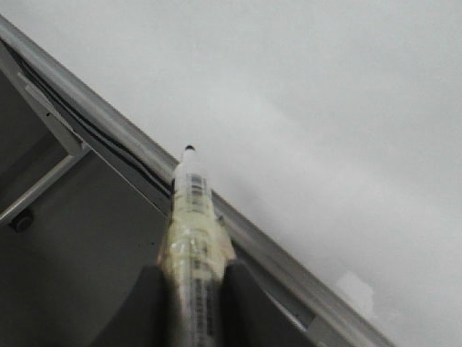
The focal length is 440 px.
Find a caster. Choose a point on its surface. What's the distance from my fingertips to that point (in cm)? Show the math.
Where the fingertips would meet: at (198, 296), depth: about 11.7 cm
Caster: at (23, 220), depth: about 122.0 cm
Ahead = object depth - fingertip depth = 122.0 - 11.7 = 110.3 cm
Right of the fingertips: about -47.1 cm
Down from the fingertips: about 9.2 cm
Total distance = sqrt(ahead^2 + right^2 + down^2) = sqrt(110.3^2 + (-47.1)^2 + 9.2^2) = 120.3 cm
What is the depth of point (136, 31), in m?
0.296
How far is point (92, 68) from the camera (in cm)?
33.9
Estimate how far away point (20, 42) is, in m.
0.387
